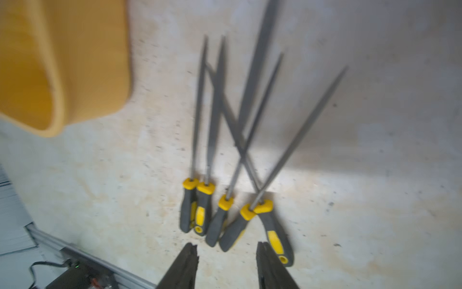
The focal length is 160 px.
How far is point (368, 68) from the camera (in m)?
0.092
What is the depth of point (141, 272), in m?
0.299
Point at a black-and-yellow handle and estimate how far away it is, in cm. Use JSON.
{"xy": [276, 236], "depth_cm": 14.0}
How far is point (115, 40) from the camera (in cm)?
13.2
